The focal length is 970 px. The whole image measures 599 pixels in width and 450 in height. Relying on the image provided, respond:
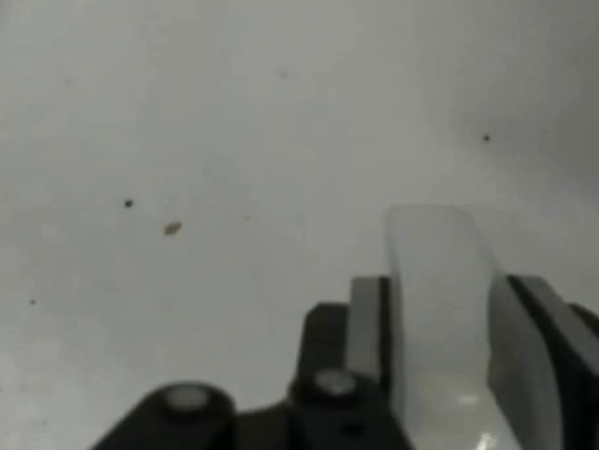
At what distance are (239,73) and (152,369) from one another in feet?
0.241

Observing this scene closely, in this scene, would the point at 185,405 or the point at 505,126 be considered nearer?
the point at 185,405

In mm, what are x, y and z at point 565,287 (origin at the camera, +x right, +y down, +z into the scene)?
(62, 15, 229)

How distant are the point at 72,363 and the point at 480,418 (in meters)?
0.106

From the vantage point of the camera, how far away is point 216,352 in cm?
23.1

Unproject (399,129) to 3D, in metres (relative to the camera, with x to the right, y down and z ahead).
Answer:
(0.023, -0.022, 0.222)

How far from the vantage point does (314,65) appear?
21.9cm

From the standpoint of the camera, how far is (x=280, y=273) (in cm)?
22.8

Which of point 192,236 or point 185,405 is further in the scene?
point 192,236

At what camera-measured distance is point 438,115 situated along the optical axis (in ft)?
0.726

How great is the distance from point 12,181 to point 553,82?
126mm

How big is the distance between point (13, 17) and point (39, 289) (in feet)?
0.207

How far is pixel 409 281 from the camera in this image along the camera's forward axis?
18.2cm

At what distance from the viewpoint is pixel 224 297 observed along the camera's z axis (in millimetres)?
229

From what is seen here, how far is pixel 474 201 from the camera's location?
22.5 centimetres

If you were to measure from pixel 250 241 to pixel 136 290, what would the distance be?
0.097 ft

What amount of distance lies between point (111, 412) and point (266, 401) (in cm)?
3.8

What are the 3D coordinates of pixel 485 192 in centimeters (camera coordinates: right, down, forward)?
(4.3, -0.7, 22.5)

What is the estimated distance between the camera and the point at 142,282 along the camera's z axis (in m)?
0.228

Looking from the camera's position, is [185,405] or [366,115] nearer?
[185,405]

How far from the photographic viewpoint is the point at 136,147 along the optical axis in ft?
0.729
